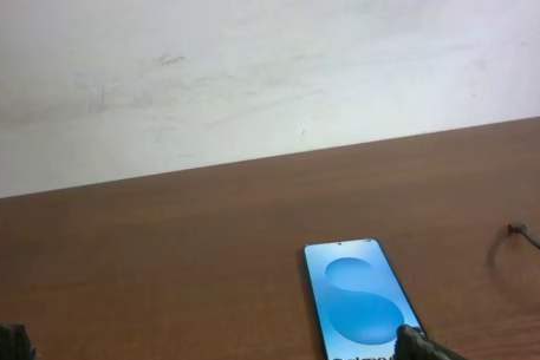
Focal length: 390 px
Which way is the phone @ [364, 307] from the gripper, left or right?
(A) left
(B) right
B

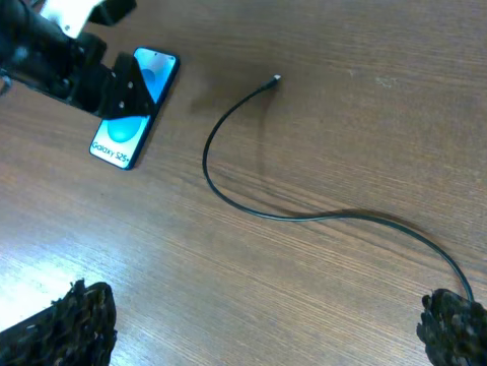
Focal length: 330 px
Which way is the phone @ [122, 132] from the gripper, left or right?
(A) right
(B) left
B

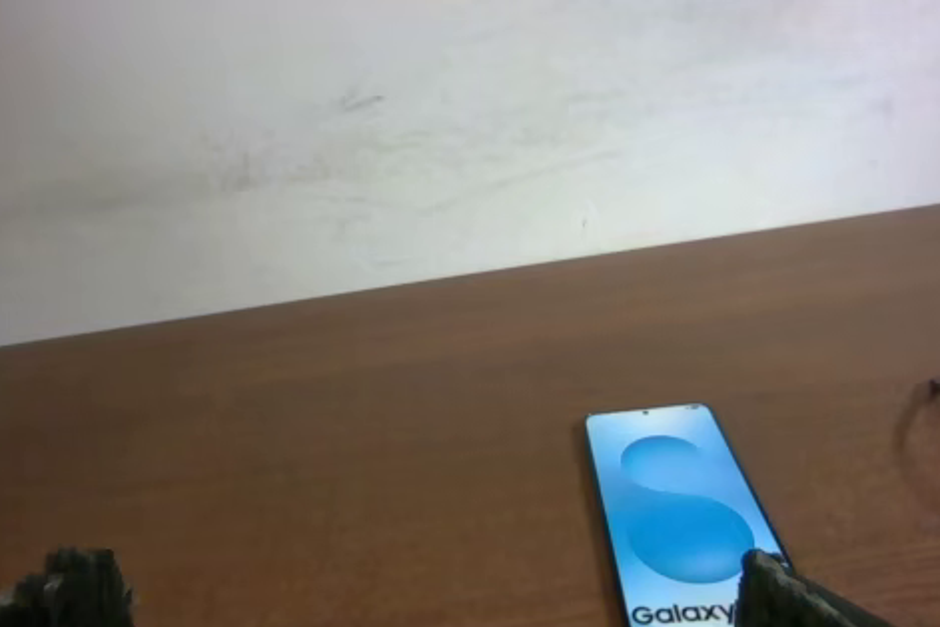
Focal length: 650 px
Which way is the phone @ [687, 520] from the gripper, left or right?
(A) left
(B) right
B

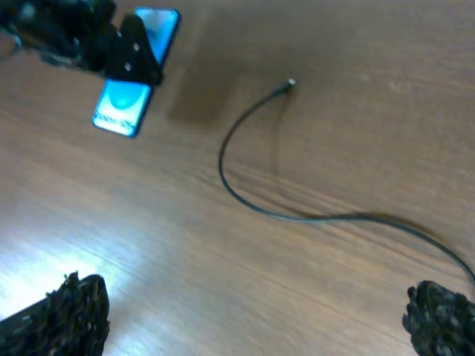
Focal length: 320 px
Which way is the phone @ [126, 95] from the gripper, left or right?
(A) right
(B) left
B

